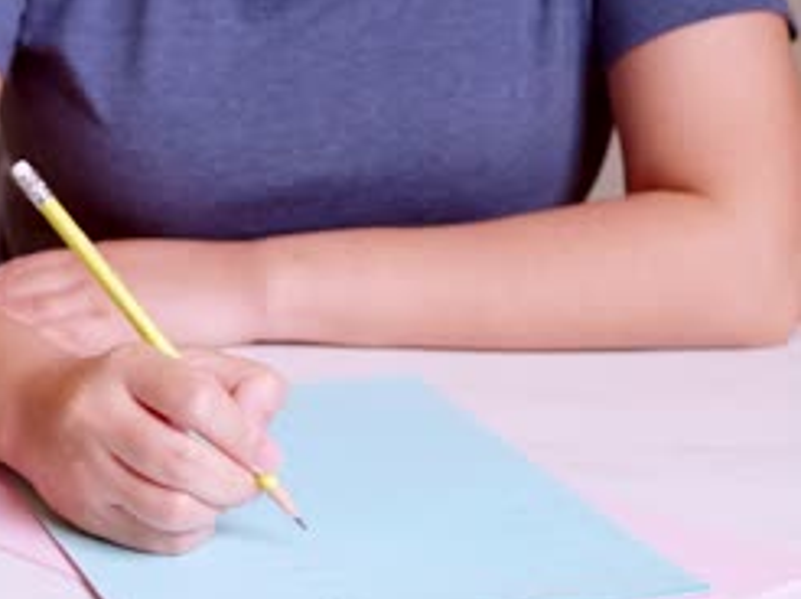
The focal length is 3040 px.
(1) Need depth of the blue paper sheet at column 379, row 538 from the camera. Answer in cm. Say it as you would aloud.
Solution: One hundred ten centimetres
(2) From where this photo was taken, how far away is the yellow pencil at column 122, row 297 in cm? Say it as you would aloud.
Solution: One hundred sixteen centimetres
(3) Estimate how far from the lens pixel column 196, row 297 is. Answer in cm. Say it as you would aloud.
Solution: One hundred thirty-six centimetres
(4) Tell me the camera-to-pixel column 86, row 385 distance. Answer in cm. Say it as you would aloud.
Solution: One hundred thirteen centimetres
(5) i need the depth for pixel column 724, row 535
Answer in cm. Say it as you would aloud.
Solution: One hundred twelve centimetres
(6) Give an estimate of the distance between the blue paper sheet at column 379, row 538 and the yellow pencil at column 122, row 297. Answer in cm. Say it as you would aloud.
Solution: Fourteen centimetres
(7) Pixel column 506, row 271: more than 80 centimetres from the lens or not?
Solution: Yes
